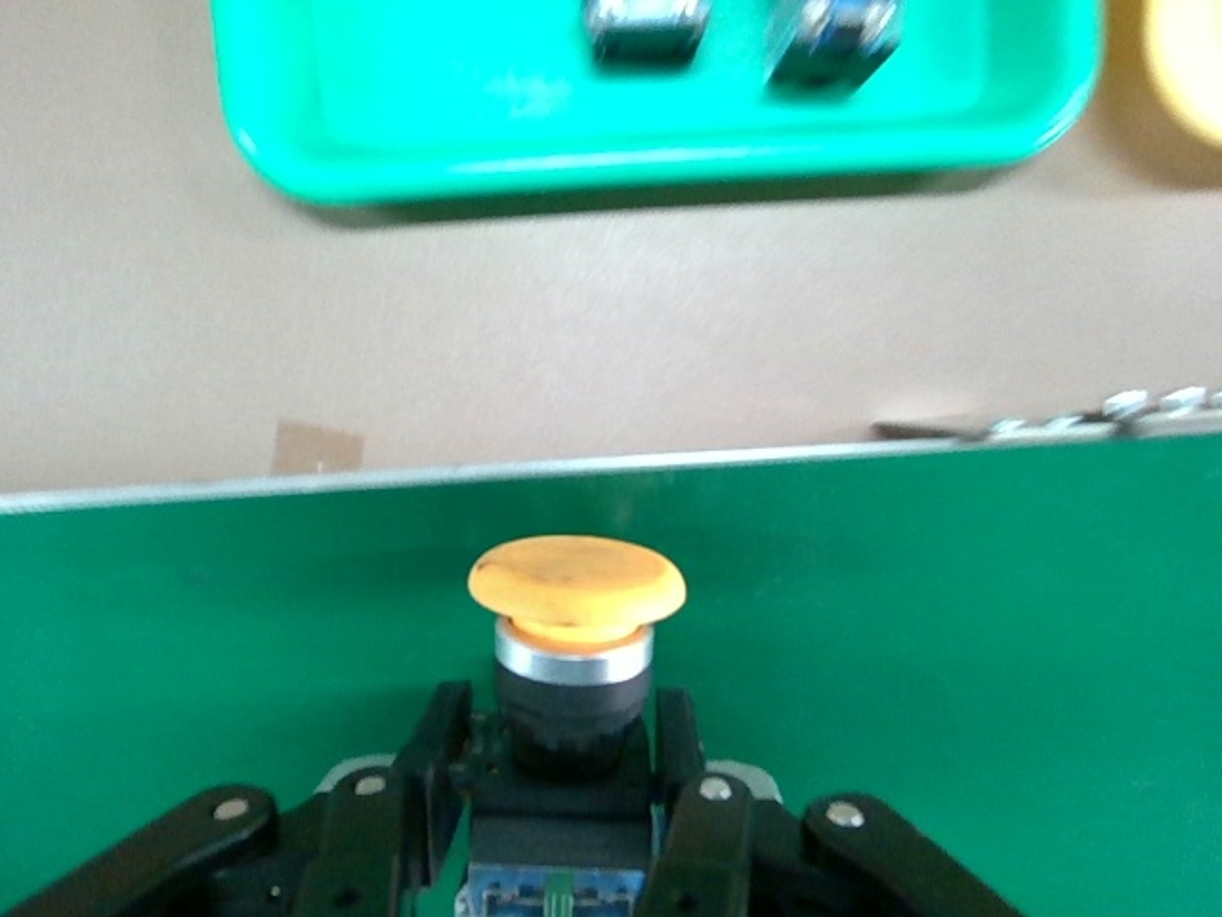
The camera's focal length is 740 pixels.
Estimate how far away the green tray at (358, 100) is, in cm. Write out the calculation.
True span ≈ 24.8 cm
Opposite edges: (224, 102), (1085, 102)
Span in pixels = 1085 - 224 = 861 px
Distance from the camera = focal length × true span / span in pixels = 740 × 24.8 / 861 = 21.3 cm
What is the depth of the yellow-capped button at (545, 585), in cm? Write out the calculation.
True span ≈ 3.9 cm
Opposite edges: (471, 575), (681, 605)
Span in pixels = √((681 - 471)² + (605 - 575)²) = 212 px
Distance from the camera = focal length × true span / span in pixels = 740 × 3.9 / 212 = 13.6 cm
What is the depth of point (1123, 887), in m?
0.192
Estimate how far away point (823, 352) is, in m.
0.245
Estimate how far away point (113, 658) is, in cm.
18.0
